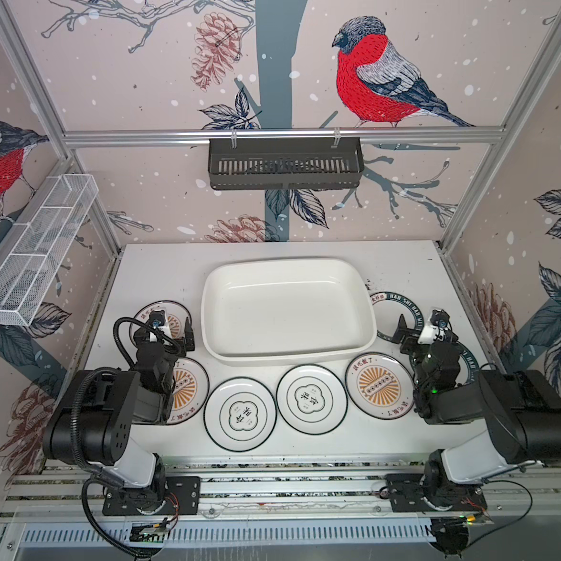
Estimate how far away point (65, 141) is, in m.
0.939
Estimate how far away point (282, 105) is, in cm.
92.1
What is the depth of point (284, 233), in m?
1.238
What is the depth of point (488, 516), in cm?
70.5
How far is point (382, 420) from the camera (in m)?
0.845
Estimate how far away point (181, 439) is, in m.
0.829
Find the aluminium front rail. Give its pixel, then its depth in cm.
(344, 489), 76.3 cm
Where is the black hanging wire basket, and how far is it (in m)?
(234, 164), 0.954 m
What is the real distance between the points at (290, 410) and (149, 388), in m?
0.348
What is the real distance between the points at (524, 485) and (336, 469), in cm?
36.1
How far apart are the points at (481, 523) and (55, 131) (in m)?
1.339
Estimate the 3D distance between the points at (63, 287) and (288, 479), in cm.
78.3
